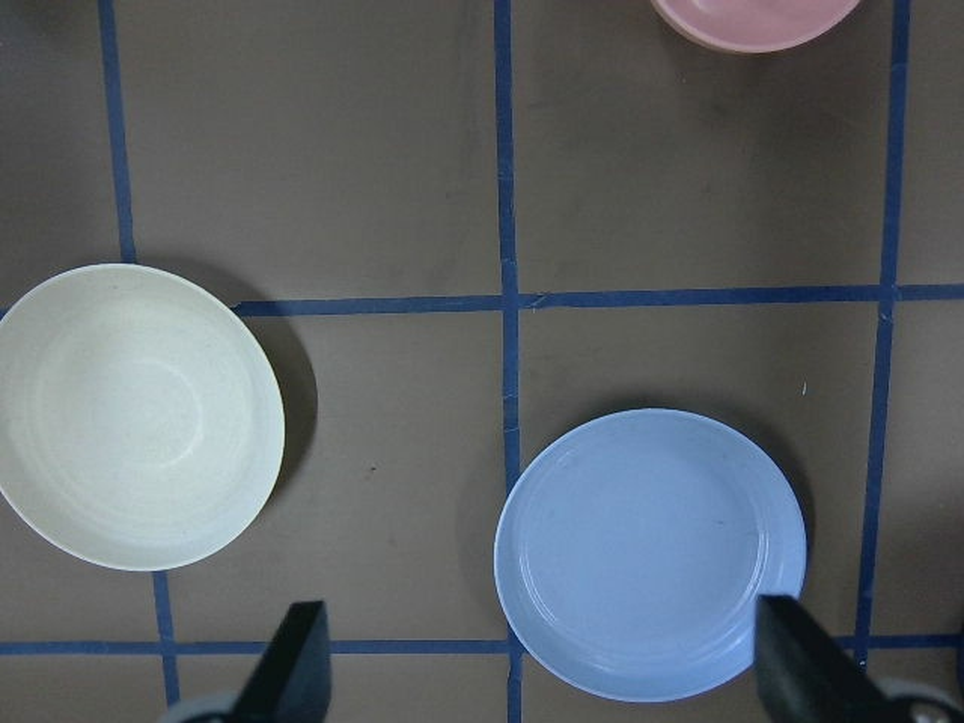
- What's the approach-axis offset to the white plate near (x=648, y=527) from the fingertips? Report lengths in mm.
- 304 millimeters
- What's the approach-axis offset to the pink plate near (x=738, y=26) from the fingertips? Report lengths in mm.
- 279 millimeters
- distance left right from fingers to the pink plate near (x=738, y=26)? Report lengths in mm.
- 137 millimeters right
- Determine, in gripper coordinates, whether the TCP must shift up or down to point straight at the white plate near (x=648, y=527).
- Down
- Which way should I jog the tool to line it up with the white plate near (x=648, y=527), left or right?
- Right
